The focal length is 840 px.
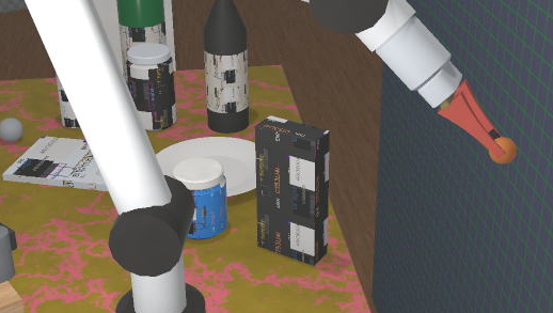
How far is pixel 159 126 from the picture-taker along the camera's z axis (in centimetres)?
152.5

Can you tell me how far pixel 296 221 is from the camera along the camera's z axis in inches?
44.93

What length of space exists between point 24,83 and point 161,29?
1.128 ft

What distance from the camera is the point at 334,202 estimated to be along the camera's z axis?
2.566 m

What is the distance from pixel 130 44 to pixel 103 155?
0.720 metres

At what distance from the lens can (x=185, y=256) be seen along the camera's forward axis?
1181mm

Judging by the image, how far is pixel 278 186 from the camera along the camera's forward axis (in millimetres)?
1133

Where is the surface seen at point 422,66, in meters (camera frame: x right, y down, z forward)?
(0.150, -0.093, 0.863)

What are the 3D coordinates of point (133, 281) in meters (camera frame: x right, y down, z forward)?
(-0.167, 0.146, 0.995)

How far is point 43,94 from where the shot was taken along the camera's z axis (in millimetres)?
1685

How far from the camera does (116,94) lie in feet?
2.905

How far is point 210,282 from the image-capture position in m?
1.128

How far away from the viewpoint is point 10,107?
163.2cm

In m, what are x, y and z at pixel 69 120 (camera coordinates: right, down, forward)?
(-0.375, -0.066, 1.530)
